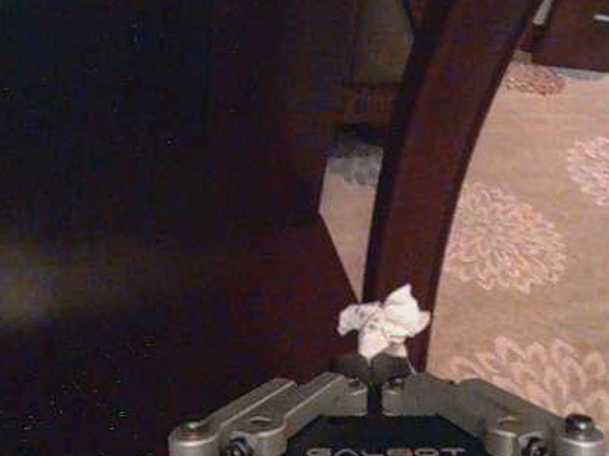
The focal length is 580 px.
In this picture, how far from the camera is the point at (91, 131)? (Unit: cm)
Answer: Maybe 72.4 centimetres.
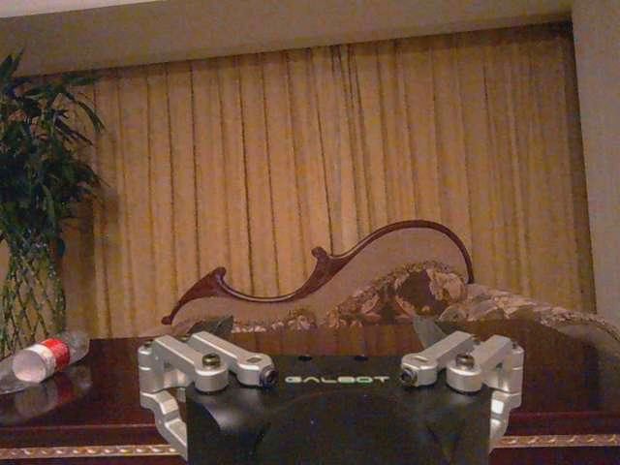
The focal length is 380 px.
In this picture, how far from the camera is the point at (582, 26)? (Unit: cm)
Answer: Maybe 202.7 centimetres.
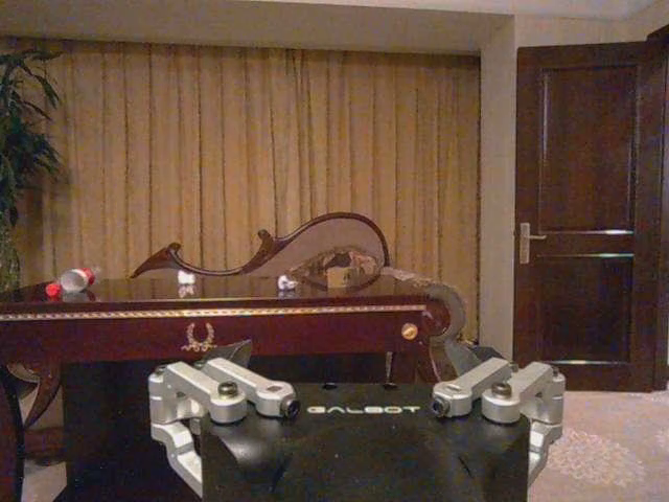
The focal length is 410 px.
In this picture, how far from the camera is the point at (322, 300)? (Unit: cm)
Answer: Maybe 103.7 centimetres.
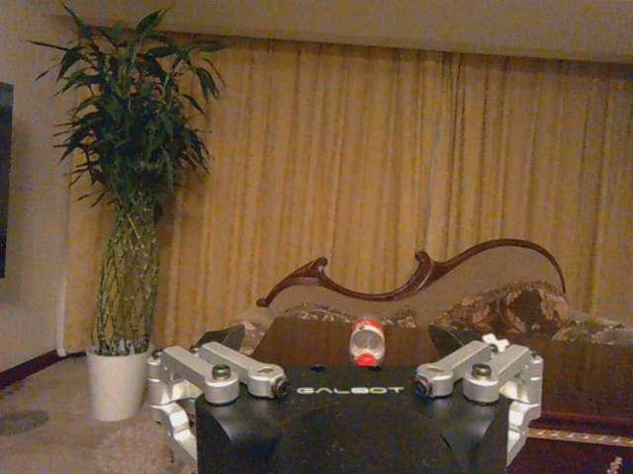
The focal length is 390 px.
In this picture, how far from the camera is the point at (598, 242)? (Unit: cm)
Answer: Maybe 263.3 centimetres.
